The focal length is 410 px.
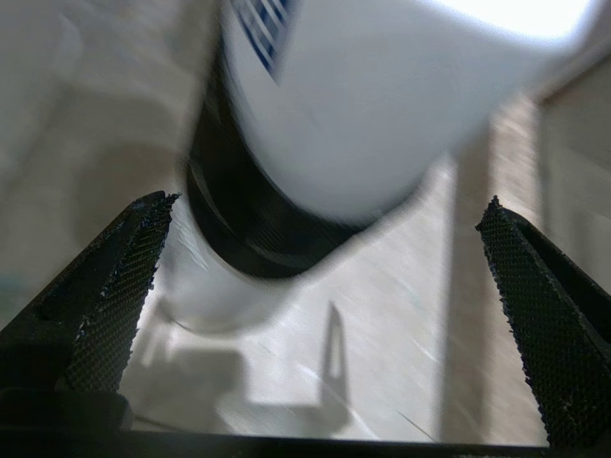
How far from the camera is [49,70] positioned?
0.265m

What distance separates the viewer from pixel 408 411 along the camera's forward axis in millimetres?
295

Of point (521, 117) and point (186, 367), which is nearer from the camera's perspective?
point (186, 367)

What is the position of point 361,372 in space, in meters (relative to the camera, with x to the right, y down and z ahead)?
(0.039, 0.102, 0.295)

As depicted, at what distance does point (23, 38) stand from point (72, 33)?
70mm

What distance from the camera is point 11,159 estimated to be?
0.247 meters

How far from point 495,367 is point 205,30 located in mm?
351

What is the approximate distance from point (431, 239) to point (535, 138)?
5.74 inches

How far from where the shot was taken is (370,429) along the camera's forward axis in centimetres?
28.0

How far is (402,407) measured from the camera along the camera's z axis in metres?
0.295

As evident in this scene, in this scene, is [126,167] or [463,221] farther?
[463,221]

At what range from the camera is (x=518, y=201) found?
13.78 inches

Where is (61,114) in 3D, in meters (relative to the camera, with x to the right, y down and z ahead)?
(-0.168, -0.079, 0.274)

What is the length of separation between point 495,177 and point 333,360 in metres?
0.207

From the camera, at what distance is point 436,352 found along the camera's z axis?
322 mm

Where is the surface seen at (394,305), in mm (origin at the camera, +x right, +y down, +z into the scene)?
(69, 60, 327)

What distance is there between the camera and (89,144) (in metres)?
0.275

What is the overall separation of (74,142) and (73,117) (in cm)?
2.0

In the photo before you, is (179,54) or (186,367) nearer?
(186,367)

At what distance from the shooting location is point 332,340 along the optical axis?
296 mm

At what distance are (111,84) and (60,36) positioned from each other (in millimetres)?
43
